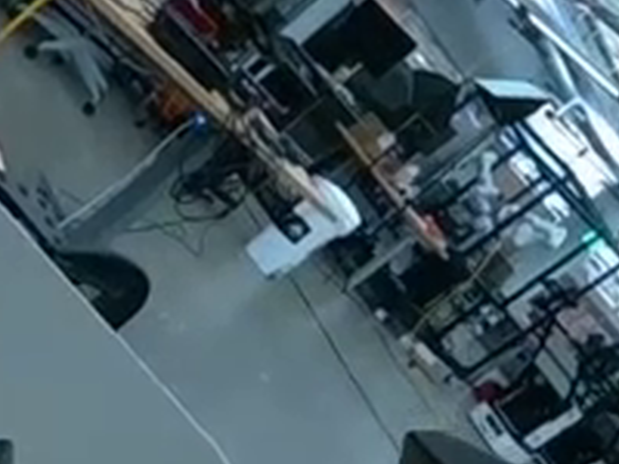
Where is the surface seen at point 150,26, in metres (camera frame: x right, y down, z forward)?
(-0.409, -0.520, 2.533)

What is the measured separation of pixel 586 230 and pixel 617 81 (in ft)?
2.351

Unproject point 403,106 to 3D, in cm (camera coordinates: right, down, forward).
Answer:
(36.7, -51.8, 438.4)

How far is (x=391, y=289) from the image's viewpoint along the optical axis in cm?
471.3

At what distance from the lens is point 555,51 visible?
5.016 m

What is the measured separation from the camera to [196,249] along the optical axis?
4.286 meters

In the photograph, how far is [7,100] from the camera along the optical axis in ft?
12.424

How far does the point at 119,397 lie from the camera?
0.454 m

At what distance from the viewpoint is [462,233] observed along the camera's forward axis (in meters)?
4.718

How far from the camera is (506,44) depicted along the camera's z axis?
5064 mm

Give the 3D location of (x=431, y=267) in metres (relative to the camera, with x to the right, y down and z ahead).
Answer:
(0.523, 0.168, 4.696)

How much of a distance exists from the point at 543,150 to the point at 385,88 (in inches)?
35.64

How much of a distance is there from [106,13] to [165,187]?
91.8cm

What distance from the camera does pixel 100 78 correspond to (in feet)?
15.775

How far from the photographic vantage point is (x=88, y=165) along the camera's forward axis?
4036 mm
